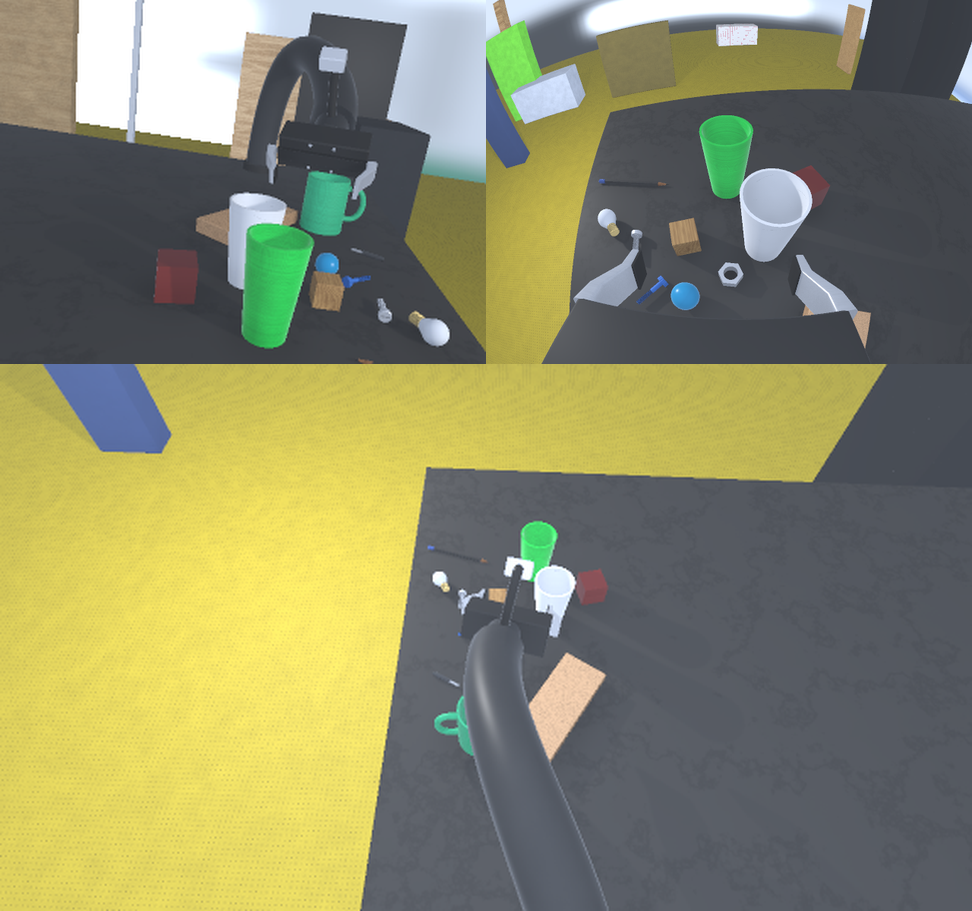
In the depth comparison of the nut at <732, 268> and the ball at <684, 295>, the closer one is the ball.
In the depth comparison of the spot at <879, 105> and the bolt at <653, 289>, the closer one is the bolt at <653, 289>.
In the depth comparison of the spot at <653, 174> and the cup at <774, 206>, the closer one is the cup at <774, 206>.
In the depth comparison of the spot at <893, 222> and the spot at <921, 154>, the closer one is the spot at <893, 222>.
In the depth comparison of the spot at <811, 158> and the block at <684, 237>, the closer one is the block at <684, 237>.
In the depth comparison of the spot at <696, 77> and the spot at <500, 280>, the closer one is the spot at <500, 280>.
